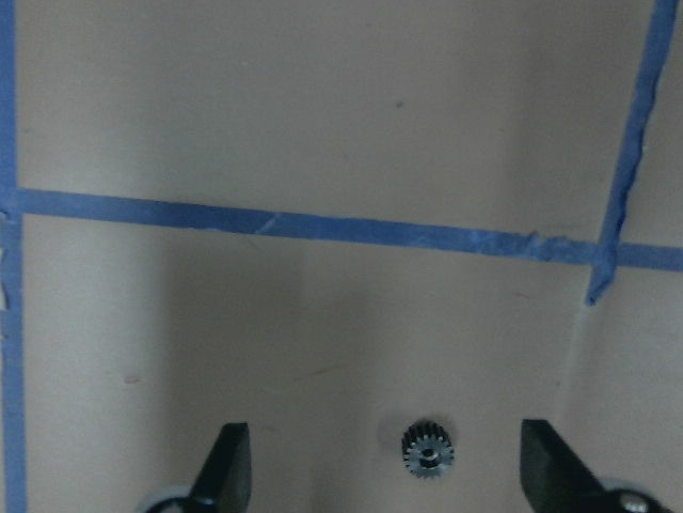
To reach the small black toothed bearing gear, the hand has to go right.
In the pointing direction, the distance still to close between the jaws and the small black toothed bearing gear is 49 mm.
In the wrist camera frame, the gripper points at the small black toothed bearing gear by going down.
